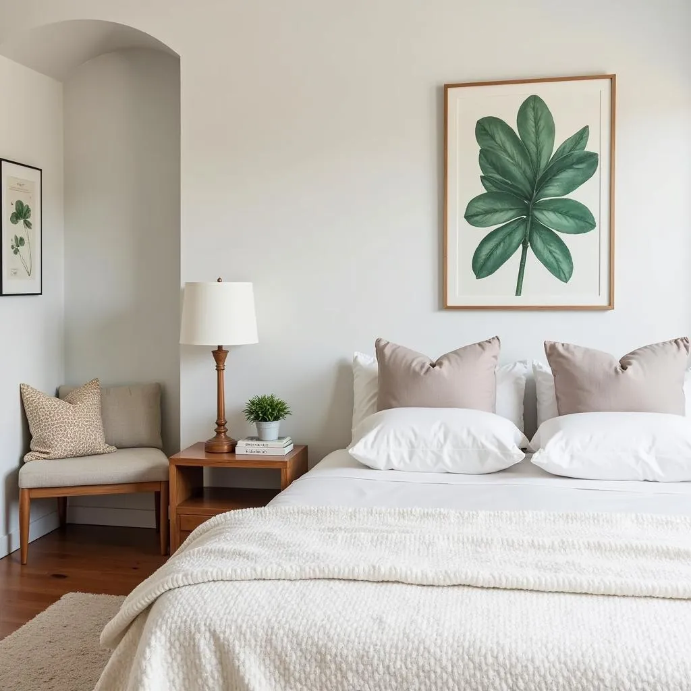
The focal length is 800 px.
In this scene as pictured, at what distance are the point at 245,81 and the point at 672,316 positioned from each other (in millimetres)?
2160

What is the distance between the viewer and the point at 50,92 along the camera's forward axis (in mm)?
4145

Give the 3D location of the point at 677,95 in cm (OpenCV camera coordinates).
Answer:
(138, -104, 332)

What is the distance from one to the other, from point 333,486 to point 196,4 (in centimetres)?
236

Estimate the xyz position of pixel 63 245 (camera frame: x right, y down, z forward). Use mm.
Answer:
(-1511, -538, 4297)

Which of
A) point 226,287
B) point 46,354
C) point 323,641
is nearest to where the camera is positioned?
point 323,641

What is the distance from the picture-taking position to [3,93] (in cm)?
377

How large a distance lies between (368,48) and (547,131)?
0.88 m

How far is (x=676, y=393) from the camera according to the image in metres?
3.03

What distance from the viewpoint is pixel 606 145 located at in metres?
3.38

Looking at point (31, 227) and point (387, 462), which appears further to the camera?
point (31, 227)

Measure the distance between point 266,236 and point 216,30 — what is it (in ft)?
3.18

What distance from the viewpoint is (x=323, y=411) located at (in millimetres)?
3717

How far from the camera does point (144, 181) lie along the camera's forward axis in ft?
13.7

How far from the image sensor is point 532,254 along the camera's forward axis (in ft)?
11.4

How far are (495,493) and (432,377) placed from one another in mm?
716

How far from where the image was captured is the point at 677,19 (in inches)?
130

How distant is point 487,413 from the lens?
10.0 feet

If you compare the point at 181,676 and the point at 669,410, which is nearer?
the point at 181,676

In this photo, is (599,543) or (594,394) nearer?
(599,543)

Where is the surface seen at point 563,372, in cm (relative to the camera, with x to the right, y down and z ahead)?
(85, 11, 312)

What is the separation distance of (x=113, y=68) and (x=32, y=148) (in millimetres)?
607

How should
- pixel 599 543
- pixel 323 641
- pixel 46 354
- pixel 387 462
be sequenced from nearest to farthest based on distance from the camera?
pixel 323 641, pixel 599 543, pixel 387 462, pixel 46 354
